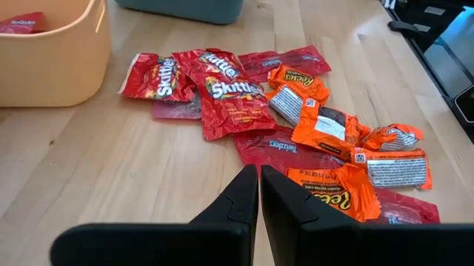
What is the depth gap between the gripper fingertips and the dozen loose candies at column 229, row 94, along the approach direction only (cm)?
13 centimetres.
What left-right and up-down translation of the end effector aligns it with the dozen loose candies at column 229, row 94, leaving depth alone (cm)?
2 centimetres to the left, 1 centimetre up.
